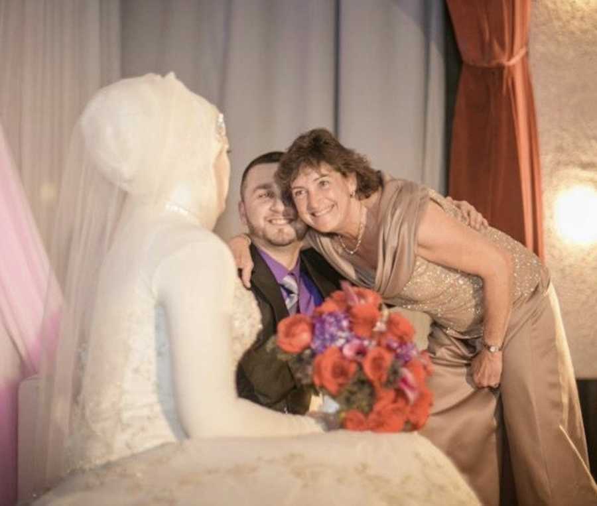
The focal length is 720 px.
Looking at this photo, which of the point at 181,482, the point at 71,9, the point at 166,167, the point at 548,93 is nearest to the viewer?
the point at 181,482

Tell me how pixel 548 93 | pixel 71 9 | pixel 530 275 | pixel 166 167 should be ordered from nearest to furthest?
pixel 166 167, pixel 530 275, pixel 71 9, pixel 548 93

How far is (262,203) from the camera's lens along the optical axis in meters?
2.68

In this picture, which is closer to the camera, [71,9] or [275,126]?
[71,9]

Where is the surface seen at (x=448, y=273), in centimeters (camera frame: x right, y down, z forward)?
(51, 7, 246)

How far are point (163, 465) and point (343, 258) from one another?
127 centimetres

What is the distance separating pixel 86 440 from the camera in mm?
1650

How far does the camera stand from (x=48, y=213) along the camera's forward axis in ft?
10.1

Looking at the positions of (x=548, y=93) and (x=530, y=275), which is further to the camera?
(x=548, y=93)

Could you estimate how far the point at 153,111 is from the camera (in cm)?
169

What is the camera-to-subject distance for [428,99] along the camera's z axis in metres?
3.82

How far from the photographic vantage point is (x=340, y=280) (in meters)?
2.69

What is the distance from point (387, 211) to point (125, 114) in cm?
99

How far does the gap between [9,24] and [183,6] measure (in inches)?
45.0

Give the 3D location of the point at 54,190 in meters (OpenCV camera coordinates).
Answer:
(-1.02, -0.26, 3.03)

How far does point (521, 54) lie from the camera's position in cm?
352

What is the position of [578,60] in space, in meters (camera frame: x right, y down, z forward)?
(1.47, -1.01, 3.80)

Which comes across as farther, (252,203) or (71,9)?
(71,9)

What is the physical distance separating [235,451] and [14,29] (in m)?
2.17

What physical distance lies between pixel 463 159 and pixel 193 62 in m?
1.49

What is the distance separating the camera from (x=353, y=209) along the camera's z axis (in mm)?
2455

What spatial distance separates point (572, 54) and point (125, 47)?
7.68 feet

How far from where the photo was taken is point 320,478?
1420 mm
